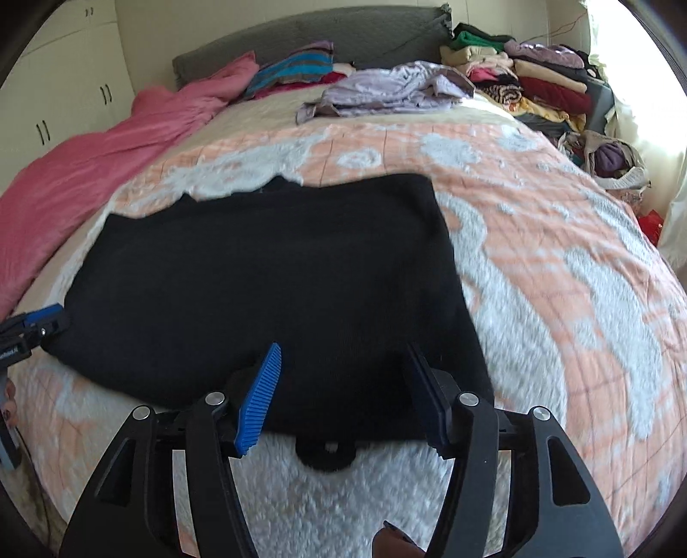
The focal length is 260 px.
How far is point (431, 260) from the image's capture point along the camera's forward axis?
15.8 cm

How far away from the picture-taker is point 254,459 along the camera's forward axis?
4.17 inches

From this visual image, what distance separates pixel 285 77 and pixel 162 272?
61.87 inches

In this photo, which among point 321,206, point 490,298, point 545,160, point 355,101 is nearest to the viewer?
point 490,298

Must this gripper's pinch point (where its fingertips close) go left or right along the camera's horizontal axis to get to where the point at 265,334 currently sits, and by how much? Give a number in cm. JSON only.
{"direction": "left", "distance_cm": 4.2}

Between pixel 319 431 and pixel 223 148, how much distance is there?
1.827 feet

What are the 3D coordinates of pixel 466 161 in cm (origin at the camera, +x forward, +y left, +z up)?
(30.1, -16.9, 16.2)

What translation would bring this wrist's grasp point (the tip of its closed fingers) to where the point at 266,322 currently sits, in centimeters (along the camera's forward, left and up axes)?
(1.2, 4.3, 1.4)

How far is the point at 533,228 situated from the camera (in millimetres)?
196

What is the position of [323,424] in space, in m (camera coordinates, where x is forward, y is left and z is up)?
(0.111, 0.009, -0.067)

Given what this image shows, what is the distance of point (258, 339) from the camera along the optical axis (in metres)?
0.135

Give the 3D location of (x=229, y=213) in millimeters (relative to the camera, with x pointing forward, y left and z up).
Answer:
(238, 111, 68)

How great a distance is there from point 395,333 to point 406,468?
0.069 meters

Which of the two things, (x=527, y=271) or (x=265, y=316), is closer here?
(x=265, y=316)

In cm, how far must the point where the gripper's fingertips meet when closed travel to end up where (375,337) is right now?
1.8

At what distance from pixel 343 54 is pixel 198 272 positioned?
1863 mm

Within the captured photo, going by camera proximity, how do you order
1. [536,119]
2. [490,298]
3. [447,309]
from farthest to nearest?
[536,119], [490,298], [447,309]

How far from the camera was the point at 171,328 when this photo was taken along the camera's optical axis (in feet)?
0.467

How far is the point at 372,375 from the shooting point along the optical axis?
119mm

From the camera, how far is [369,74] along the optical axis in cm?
56.0

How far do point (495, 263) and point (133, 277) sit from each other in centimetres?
30.2

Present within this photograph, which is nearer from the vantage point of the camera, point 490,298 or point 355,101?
point 490,298

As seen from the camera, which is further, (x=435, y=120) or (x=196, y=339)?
(x=435, y=120)

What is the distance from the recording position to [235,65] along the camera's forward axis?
120.3 cm

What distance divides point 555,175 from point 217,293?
0.441 meters

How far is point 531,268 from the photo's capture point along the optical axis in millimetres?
166

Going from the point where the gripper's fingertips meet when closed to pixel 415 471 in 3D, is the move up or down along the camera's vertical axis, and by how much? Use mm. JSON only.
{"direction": "down", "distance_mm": 50}
